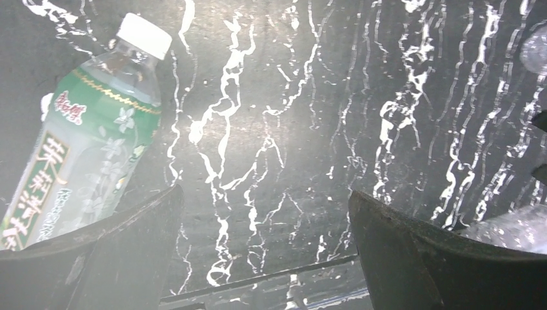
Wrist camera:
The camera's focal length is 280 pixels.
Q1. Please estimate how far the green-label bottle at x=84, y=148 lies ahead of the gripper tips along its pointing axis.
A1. 2.7 cm from the fingertips.

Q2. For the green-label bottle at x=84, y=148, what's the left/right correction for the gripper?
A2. 10.8 cm to the left to line up with the green-label bottle at x=84, y=148.

